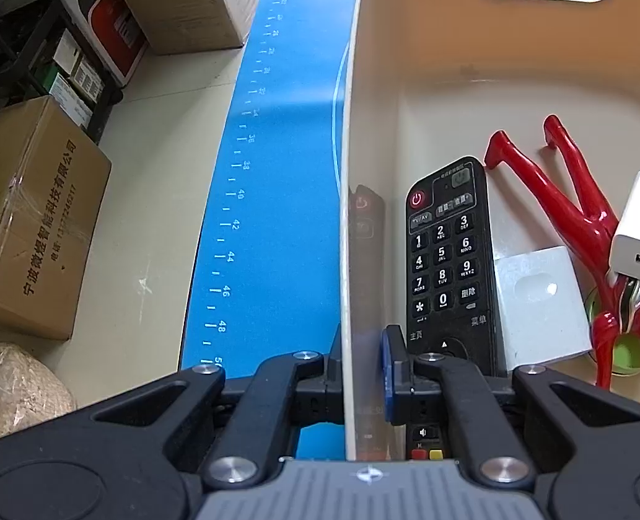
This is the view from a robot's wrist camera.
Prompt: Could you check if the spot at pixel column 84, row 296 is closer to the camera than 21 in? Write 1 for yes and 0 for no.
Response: 0

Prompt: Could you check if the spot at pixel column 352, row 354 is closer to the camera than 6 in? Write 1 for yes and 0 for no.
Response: 1

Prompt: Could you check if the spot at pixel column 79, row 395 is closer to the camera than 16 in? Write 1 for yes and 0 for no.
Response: 0

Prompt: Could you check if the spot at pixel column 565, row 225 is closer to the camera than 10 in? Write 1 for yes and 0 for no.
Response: 1

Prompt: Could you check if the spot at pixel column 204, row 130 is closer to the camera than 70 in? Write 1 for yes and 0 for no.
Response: 1

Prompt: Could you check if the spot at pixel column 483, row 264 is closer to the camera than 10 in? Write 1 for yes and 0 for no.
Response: 1

